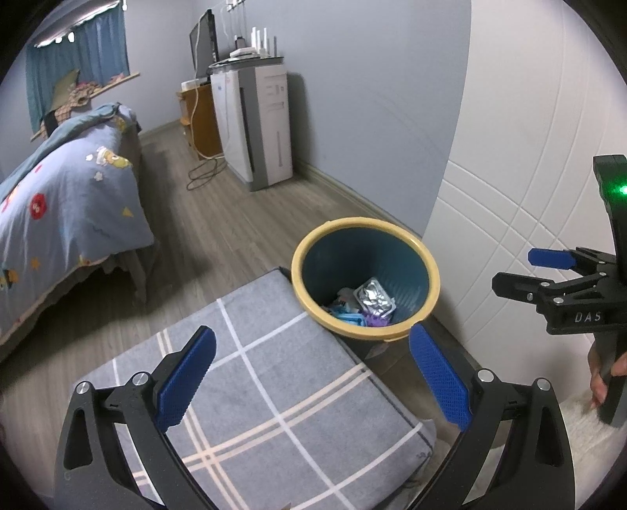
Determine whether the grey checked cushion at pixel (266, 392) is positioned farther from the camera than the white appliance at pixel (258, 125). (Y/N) N
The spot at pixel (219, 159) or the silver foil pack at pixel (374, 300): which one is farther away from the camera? spot at pixel (219, 159)
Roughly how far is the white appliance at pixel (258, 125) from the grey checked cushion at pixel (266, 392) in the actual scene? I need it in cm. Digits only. 94.0
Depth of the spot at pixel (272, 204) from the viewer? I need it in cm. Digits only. 98.6
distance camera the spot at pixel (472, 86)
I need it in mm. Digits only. 263
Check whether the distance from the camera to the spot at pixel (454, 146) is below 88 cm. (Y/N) Y
